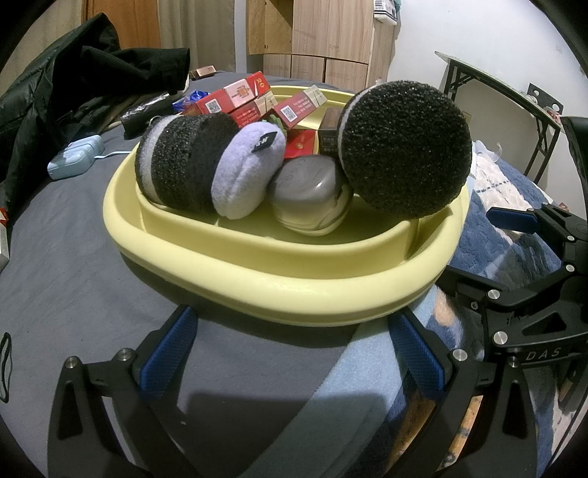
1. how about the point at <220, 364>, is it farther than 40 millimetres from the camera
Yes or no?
Yes
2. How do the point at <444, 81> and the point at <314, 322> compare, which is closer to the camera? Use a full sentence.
Of the point at <444, 81> and the point at <314, 322>, nearest the camera position is the point at <314, 322>.
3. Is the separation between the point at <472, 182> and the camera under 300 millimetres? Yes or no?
Yes
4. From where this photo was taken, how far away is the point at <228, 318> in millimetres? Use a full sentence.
The z-distance from the camera to the point at <228, 318> is 108 millimetres.
